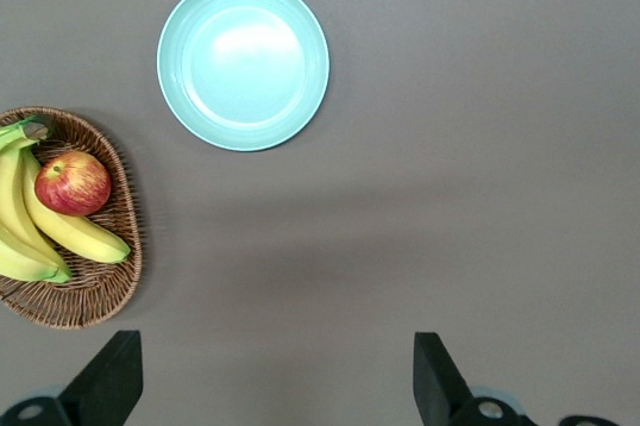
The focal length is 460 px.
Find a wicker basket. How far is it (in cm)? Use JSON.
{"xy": [115, 286], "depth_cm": 58.0}
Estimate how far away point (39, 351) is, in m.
0.615
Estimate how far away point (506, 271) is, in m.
0.589
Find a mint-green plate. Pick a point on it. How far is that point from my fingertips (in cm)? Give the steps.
Where the fingertips would meet: pixel (279, 341), depth ≈ 16.4 cm
Mint-green plate: pixel (192, 108), depth ≈ 54.9 cm
Ahead = object depth - fingertip depth = 54.9 - 16.4 = 38.5 cm
Right of the fingertips ≈ -12.8 cm
Down from the fingertips ≈ -13.1 cm
Straight-line distance = √(ahead² + right² + down²) = √(38.5² + (-12.8)² + (-13.1)²) = 42.6 cm
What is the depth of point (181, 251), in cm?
59.1
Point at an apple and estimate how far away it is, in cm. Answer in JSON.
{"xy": [71, 182], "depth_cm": 50.8}
